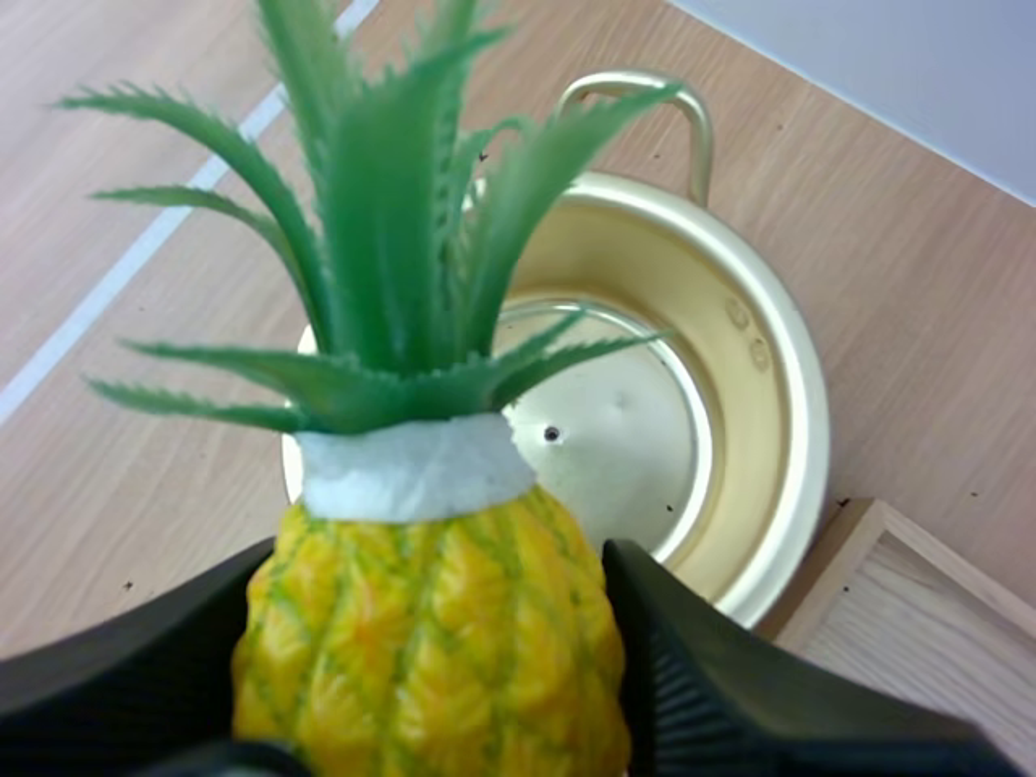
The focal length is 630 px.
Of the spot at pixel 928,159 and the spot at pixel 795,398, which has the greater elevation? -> the spot at pixel 795,398
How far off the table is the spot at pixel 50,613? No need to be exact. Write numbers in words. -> zero millimetres
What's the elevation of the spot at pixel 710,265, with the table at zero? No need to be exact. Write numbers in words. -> seventy millimetres
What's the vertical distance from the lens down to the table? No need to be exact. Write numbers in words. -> two hundred fifty-seven millimetres
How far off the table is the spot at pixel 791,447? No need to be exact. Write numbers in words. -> seventy-one millimetres
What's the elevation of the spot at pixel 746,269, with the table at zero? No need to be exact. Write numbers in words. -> seventy-four millimetres
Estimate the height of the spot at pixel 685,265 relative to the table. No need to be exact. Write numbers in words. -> sixty-five millimetres
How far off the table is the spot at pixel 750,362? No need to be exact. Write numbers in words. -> sixty-five millimetres
